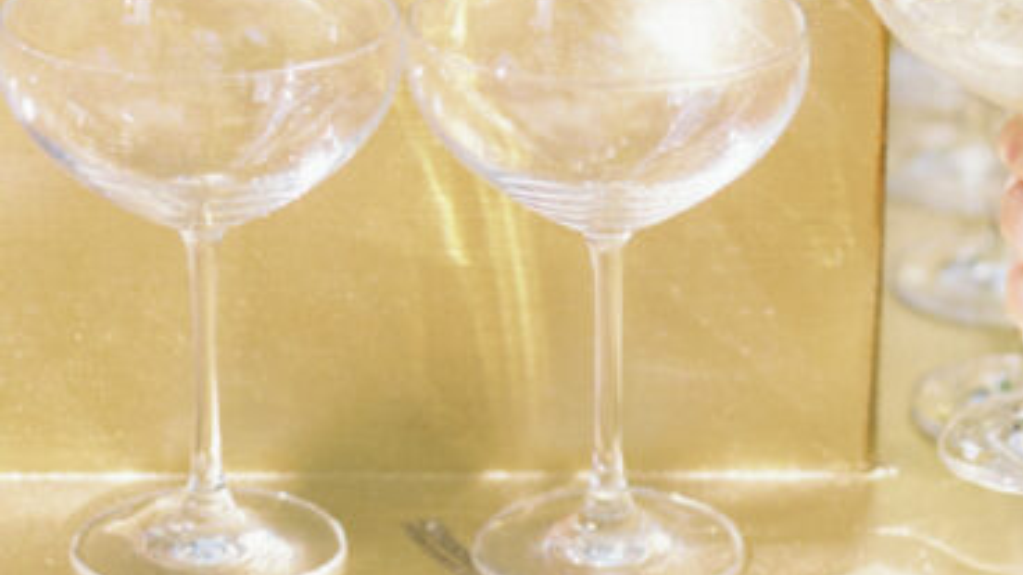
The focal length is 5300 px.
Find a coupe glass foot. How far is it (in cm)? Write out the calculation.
Location: (607, 551)
Edge pixels: (471, 551), (746, 551)
Size in the image = 746 - 471 = 275 px
Actual size ~ 7.3 cm
Distance = focal length * actual size / size in the image = 5300 * 7.3 / 275 = 140.7 cm
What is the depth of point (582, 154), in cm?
133.4
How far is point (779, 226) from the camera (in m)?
1.449
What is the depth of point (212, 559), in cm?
137.6
